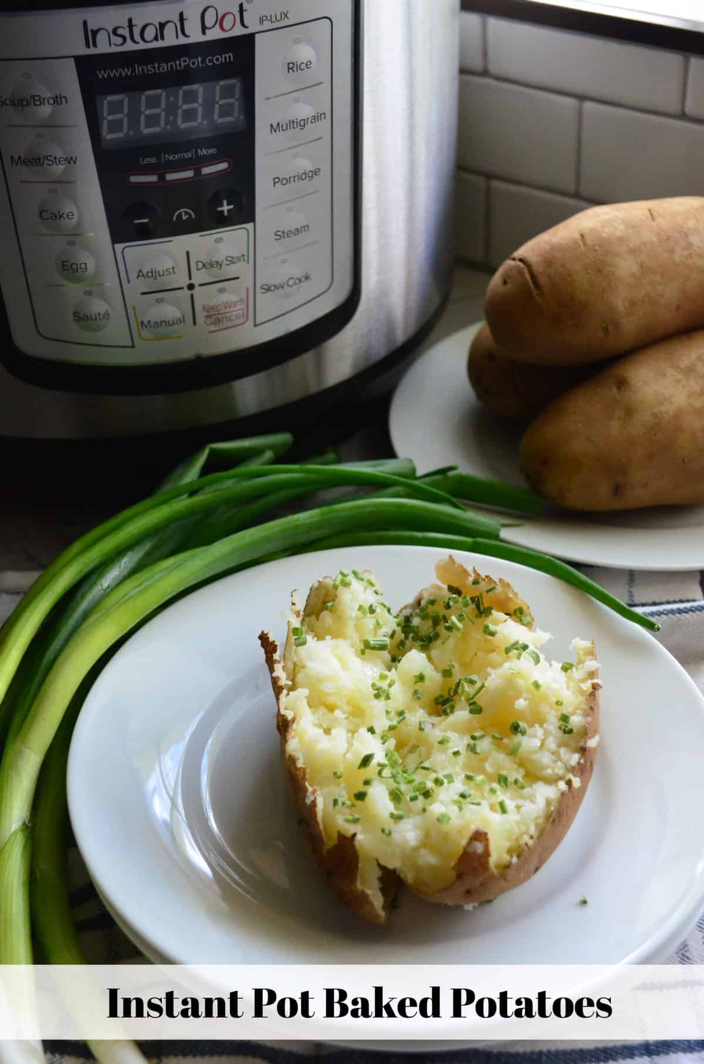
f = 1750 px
depth gap the spot at (615, 61) vs the spot at (34, 27) ... 25.1 centimeters
depth gap the spot at (8, 562) vs the instant pot digital display at (171, 113) ... 11.9 centimeters
the spot at (225, 750) depth (from camera) ... 65.8 centimeters
3D dist the spot at (615, 61) to the instant pot digital display at (171, 113) ... 31.3 centimeters
